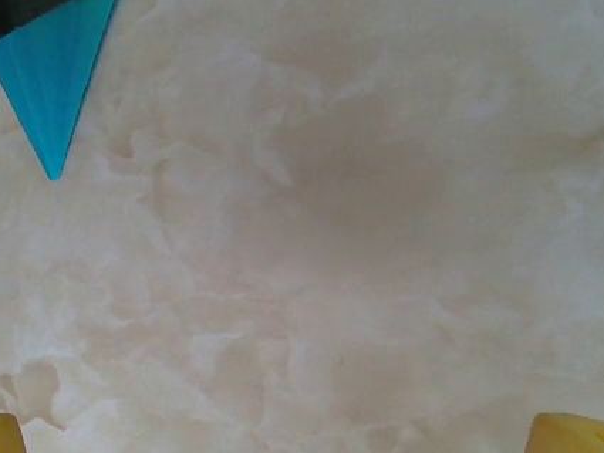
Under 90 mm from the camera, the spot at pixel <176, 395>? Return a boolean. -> false
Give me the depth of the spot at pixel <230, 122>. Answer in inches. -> Roughly 7.3 in from the viewpoint.
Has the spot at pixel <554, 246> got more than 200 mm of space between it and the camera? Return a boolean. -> false
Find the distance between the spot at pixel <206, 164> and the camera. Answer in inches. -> Its depth is about 7.4 in.
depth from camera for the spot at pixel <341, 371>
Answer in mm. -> Close to 160 mm.
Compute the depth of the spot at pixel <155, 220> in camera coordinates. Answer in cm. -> Looks like 19.8 cm.
